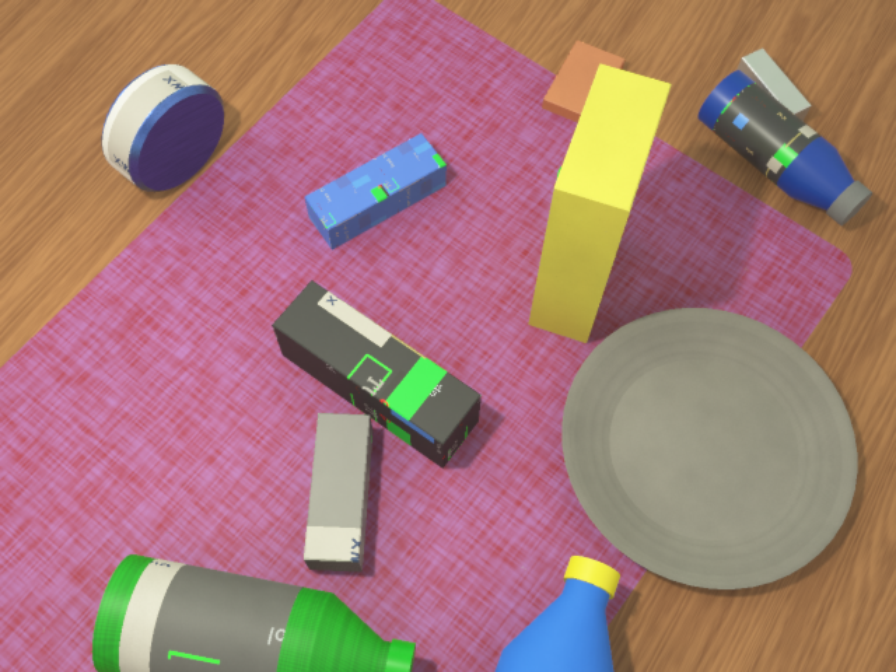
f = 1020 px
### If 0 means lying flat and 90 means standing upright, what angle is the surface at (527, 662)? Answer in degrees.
36

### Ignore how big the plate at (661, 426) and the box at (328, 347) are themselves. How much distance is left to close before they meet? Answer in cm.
5

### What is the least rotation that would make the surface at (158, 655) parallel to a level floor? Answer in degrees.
38

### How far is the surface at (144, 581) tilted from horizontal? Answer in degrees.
29

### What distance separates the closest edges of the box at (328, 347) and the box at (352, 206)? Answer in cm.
5

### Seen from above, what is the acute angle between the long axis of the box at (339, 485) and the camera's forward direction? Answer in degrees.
1

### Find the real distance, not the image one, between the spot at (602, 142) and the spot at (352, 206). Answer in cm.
21

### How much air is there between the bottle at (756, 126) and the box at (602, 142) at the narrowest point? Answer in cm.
10

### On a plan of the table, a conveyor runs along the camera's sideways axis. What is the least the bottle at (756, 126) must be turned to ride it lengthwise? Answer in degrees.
49

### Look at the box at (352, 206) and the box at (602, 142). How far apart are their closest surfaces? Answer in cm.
9

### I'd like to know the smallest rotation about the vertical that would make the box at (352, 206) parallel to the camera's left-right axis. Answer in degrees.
34

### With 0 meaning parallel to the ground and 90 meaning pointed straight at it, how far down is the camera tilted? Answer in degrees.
66

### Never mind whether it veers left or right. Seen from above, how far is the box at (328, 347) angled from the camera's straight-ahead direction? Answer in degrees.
55

